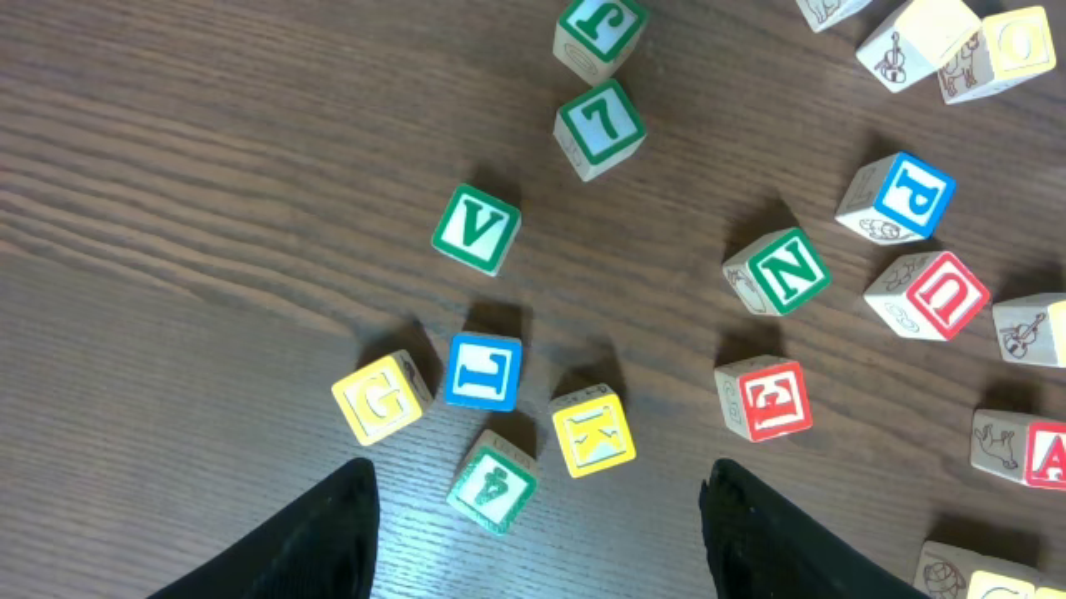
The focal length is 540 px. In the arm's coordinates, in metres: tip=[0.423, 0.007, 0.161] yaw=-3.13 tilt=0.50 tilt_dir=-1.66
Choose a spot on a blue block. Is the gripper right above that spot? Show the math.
Blue block: pixel (487, 356)
Spot straight below the gripper: (516, 391)
Error right in the image ~ -0.013 m
Error up in the image ~ 0.015 m
Image right, in the arm's axes = (cos(yaw), sin(yaw)) = (cos(-3.13), sin(-3.13)) = (-1.000, -0.012)
Image up, in the arm's axes = (-sin(yaw), cos(yaw)) = (0.012, -1.000)
Move = error right * image right + error up * image up = -0.013 * (-1.000, -0.012) + 0.015 * (0.012, -1.000) = (0.013, -0.015) m
New position = tip + move = (0.423, 0.007) + (0.013, -0.015) = (0.436, -0.008) m
Length of the move = sqrt(0.013**2 + (-0.015)**2) = 0.01985 m
Lined up (within 0.02 m)? 0.01985 < 0.02, so yes
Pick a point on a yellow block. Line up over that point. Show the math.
Yellow block: pixel (590, 423)
Spot straight below the gripper: (516, 391)
Error right in the image ~ 0.032 m
Error up in the image ~ -0.013 m
Image right, in the arm's axes = (cos(yaw), sin(yaw)) = (cos(-3.13), sin(-3.13)) = (-1.000, -0.012)
Image up, in the arm's axes = (-sin(yaw), cos(yaw)) = (0.012, -1.000)
Move = error right * image right + error up * image up = 0.032 * (-1.000, -0.012) + (-0.013) * (0.012, -1.000) = (-0.032, 0.013) m
New position = tip + move = (0.423, 0.007) + (-0.032, 0.013) = (0.391, 0.020) m
Length of the move = sqrt((-0.032)**2 + 0.013**2) = 0.035 m
Lined up already (within 0.02 m)? 0.035 >= 0.02, so no
